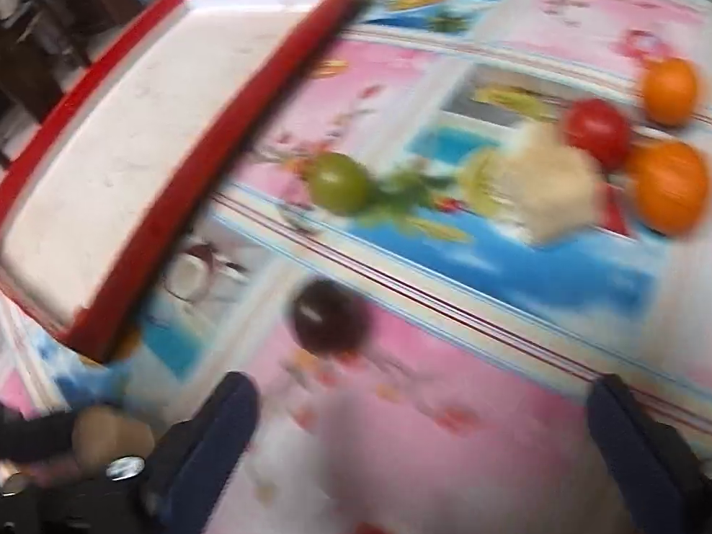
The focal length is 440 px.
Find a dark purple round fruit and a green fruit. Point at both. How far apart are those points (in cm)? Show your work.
Dark purple round fruit: at (328, 317), depth ≈ 13.9 cm
Green fruit: at (340, 184), depth ≈ 17.3 cm
Gap across the image ≈ 4.8 cm
Depth gap = 17.3 - 13.9 = 3.4 cm
Straight-line distance = √(gap across the image² + depth gap²) = √(4.8² + 3.4²) = 5.9 cm
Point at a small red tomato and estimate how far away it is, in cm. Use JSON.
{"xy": [596, 125], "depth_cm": 15.6}
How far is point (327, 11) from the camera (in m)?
0.250
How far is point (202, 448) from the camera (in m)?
0.076
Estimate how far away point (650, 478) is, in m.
0.068
